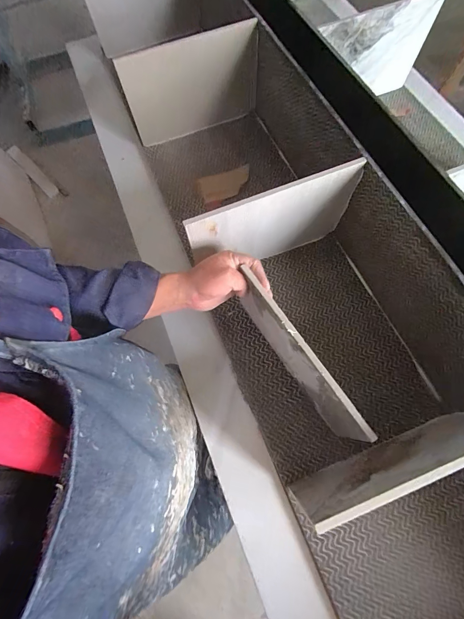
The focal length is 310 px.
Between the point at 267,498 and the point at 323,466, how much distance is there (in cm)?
10.1

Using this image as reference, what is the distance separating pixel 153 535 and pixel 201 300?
0.884 feet

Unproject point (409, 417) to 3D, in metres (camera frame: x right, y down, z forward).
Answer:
(0.289, 0.174, 0.513)

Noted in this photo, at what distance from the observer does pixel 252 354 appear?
0.56 meters

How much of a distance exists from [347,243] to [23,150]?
2378mm

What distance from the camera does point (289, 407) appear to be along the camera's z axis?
525 mm

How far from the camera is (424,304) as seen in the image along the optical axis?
466 mm

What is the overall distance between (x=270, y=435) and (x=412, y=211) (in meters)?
0.40

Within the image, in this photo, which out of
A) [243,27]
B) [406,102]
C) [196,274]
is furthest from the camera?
[406,102]

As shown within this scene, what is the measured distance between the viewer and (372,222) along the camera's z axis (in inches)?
19.21

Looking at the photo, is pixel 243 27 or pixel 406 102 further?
pixel 406 102

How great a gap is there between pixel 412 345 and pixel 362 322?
3.43 inches

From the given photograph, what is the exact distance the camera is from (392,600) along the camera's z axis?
44.4cm

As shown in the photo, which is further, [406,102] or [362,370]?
[406,102]

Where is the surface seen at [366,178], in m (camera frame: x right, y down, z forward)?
(0.203, -0.199, 0.459)

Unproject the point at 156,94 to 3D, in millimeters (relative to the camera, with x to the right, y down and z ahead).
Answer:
(-167, -479, 665)

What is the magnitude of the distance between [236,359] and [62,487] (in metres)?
0.40

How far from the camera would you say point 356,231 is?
543mm

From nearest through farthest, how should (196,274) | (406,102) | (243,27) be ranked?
(196,274) < (243,27) < (406,102)

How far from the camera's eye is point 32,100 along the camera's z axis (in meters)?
2.00

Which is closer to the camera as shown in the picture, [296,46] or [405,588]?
[405,588]

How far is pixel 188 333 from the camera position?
1.872 feet

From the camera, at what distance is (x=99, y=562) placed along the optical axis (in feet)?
0.74
